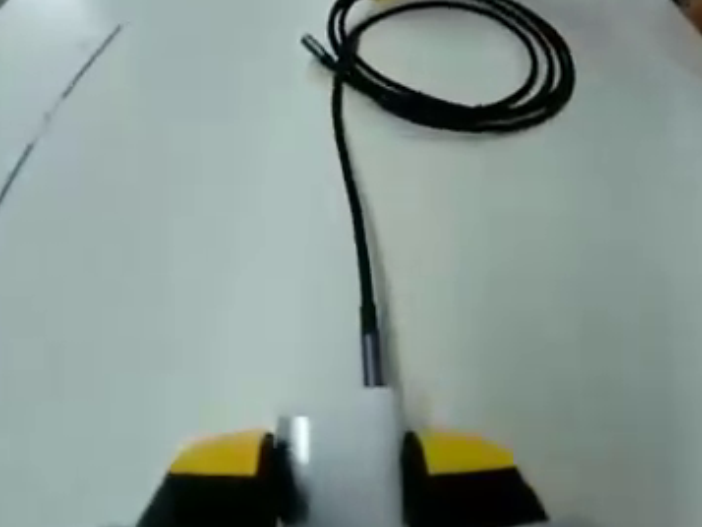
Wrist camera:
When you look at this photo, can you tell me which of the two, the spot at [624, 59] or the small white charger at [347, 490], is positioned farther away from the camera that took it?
spot at [624, 59]
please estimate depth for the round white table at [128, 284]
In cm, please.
17.6
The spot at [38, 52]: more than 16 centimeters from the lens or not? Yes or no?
Yes
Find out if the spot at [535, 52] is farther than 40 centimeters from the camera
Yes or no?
No
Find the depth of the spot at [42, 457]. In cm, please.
13.8
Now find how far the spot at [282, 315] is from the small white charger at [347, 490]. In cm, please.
8.2
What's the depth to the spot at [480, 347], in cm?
14.9
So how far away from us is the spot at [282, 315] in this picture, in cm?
16.3
